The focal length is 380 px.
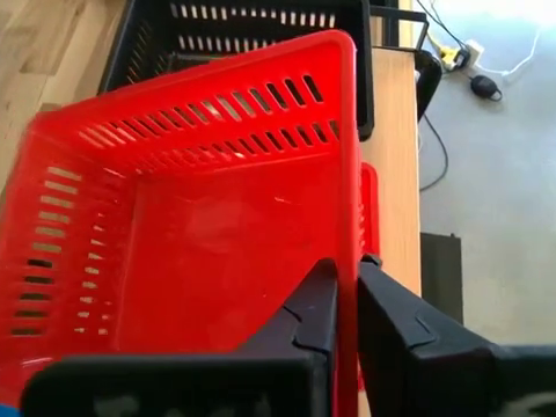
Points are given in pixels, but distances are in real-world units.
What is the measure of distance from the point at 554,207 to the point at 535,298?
0.372 meters

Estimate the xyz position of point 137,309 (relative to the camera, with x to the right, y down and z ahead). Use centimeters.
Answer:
(-7.1, 5.1, 19.6)

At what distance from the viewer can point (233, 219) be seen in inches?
7.36

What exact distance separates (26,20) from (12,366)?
1.727 feet

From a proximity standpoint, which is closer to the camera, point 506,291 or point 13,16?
point 13,16

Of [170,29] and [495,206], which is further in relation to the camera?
[495,206]

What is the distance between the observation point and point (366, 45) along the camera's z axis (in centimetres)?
23.5

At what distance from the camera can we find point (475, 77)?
4.923 feet

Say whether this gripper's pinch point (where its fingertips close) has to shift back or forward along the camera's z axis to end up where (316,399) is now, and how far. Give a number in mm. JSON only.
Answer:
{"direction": "back", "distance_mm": 71}

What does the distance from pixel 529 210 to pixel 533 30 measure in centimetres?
95.0

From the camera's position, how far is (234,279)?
0.177 meters

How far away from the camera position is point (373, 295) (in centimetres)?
7.8

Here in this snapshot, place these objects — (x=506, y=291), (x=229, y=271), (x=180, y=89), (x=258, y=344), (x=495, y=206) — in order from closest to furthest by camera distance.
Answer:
(x=258, y=344) < (x=180, y=89) < (x=229, y=271) < (x=506, y=291) < (x=495, y=206)

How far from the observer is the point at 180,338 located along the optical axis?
7.12 inches

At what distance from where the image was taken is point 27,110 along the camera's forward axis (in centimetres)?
46.5

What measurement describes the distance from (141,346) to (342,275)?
13.6cm

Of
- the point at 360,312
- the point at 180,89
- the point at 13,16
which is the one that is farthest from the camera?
the point at 13,16

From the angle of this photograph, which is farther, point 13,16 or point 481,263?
point 481,263

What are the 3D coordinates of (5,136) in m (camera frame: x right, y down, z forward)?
(-0.310, -0.082, 0.451)

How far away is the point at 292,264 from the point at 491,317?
1.271 m

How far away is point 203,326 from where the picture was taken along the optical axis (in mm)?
177

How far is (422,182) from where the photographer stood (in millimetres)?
1368

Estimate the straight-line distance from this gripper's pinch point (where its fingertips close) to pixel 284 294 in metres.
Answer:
0.063

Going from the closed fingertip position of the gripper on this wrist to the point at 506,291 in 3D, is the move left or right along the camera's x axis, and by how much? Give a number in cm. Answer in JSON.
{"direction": "right", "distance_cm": 75.8}

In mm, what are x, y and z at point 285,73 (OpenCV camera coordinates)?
(3, -50, 138)

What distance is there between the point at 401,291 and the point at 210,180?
0.453 feet

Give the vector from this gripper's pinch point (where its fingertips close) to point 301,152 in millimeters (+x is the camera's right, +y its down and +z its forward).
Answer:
(-8, -45, 69)
